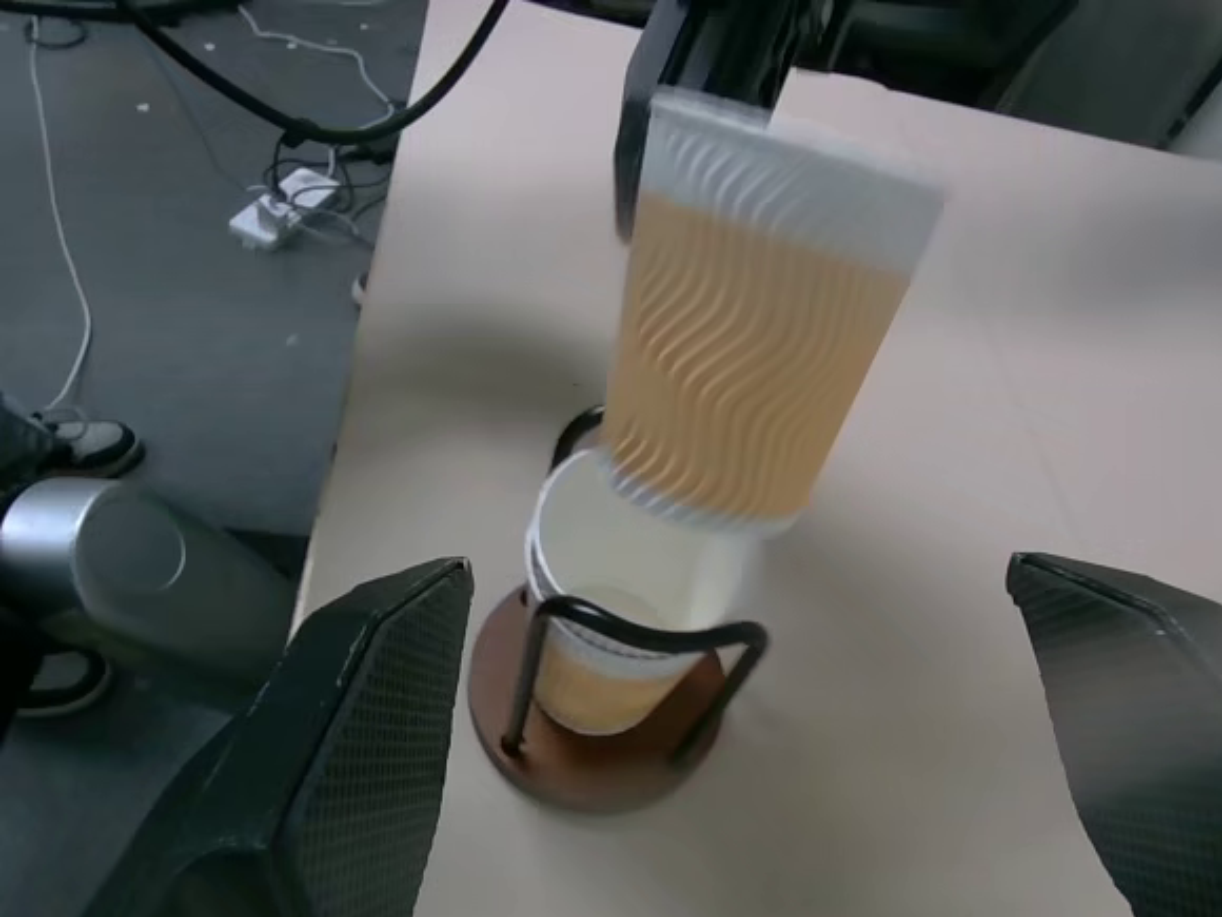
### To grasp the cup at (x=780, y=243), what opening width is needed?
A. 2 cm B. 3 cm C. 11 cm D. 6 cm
D.

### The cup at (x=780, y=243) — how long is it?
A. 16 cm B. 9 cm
B.

